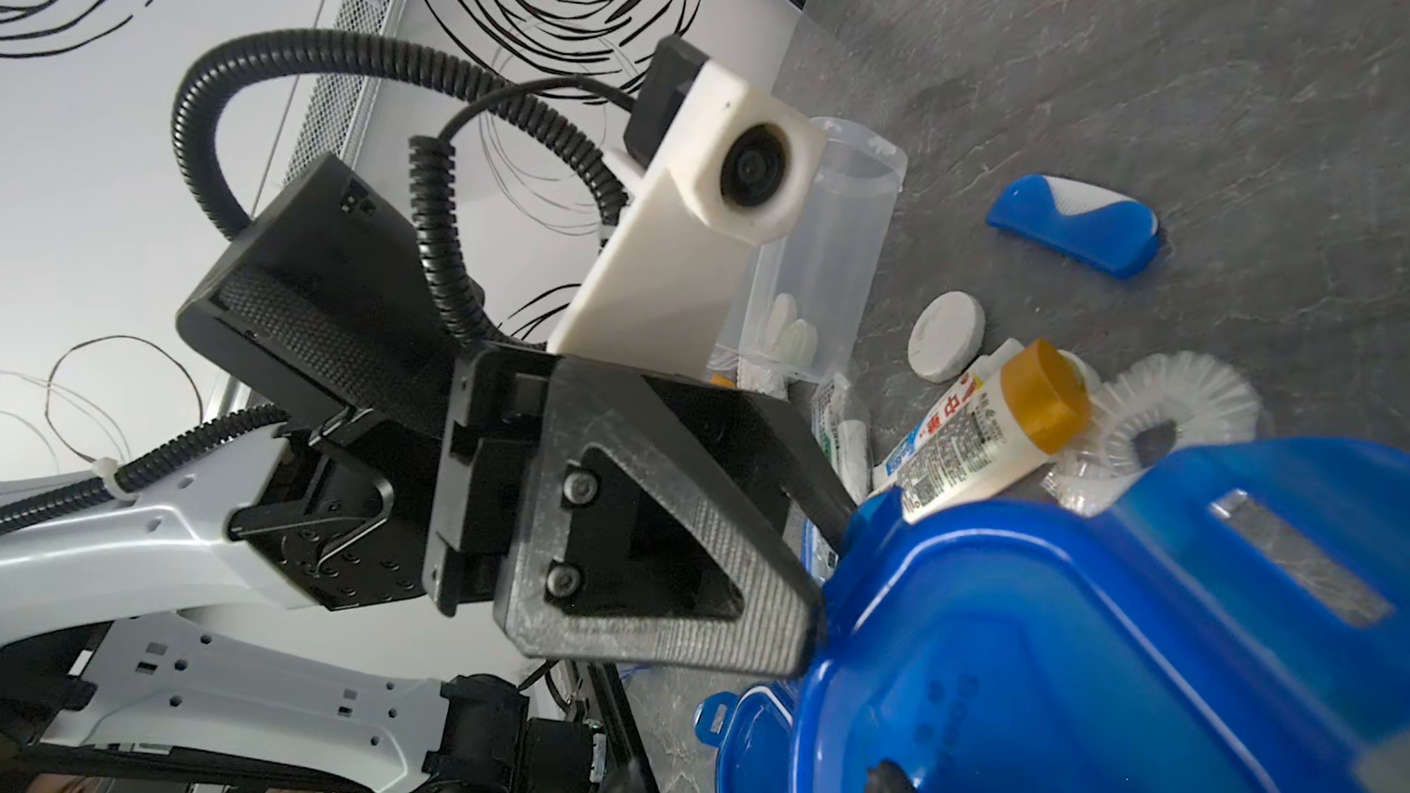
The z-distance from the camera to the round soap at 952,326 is 33 cm.
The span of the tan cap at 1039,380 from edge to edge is 3 cm.
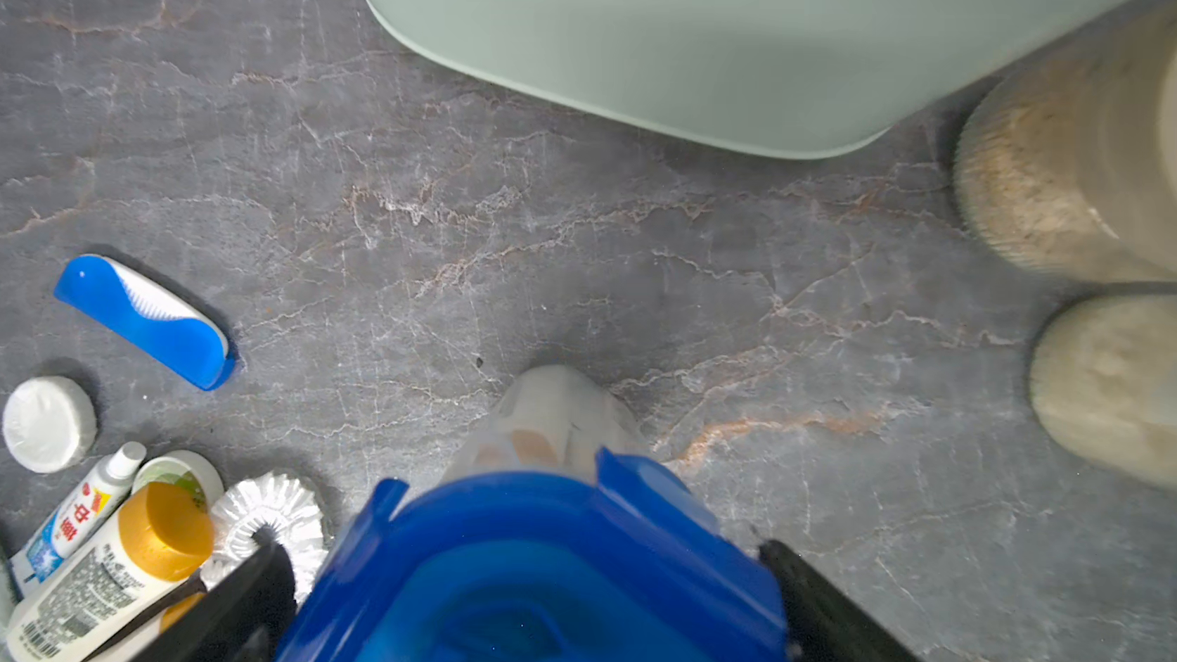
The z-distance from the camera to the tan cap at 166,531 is 21 cm.
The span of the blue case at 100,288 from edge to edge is 3 cm.
